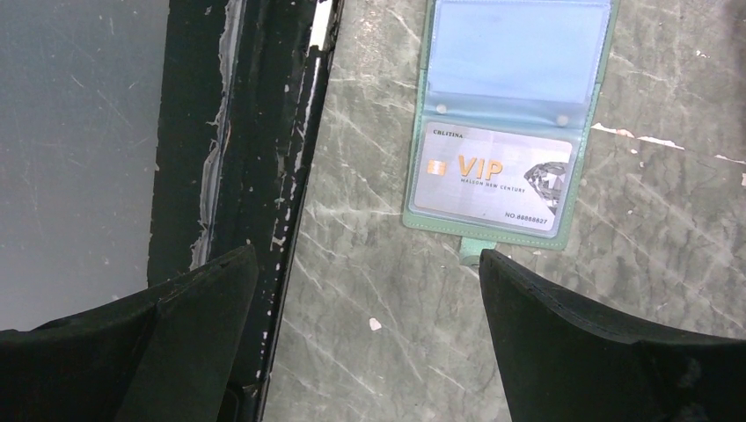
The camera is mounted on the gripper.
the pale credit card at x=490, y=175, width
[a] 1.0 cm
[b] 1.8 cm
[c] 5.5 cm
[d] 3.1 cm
c
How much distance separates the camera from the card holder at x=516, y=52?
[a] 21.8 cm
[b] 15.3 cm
a
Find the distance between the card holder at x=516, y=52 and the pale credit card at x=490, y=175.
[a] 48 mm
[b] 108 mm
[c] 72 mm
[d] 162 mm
c
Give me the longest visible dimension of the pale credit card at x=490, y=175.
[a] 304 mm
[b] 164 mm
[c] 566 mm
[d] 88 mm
d
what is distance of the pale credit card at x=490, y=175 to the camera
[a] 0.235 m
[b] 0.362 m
a
